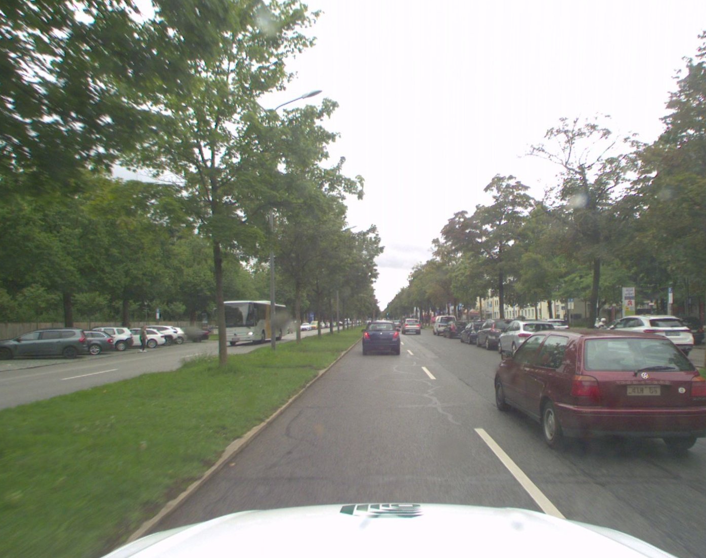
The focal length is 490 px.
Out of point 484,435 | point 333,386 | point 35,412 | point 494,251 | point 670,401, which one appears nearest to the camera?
point 670,401

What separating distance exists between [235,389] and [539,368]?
19.4ft

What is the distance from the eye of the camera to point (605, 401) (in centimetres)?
424

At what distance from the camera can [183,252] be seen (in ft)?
184

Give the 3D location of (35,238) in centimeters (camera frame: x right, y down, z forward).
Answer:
(-1657, -200, 2672)

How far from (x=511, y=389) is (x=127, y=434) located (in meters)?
5.23

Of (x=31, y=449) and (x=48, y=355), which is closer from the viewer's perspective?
(x=31, y=449)

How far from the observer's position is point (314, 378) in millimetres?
12330

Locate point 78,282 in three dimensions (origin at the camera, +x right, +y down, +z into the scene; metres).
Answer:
(-16.71, 0.29, 30.77)

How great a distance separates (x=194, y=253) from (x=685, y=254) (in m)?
55.1

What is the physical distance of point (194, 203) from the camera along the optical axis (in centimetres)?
1183

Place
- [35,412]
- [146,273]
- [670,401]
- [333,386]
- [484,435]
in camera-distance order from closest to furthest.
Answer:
[670,401], [484,435], [35,412], [333,386], [146,273]

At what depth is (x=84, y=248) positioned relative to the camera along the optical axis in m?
34.4

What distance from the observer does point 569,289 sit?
191 ft

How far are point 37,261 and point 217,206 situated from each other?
20.4 metres

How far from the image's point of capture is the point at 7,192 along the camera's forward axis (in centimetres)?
613

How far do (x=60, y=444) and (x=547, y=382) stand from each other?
5.52 metres

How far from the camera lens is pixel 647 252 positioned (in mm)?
16579

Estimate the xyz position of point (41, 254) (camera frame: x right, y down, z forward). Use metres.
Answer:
(-17.07, -1.24, 27.96)

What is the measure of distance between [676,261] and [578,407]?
11.1 meters

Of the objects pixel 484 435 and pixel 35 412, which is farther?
pixel 35 412

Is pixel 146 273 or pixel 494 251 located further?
pixel 146 273

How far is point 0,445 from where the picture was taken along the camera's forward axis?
5.07 metres
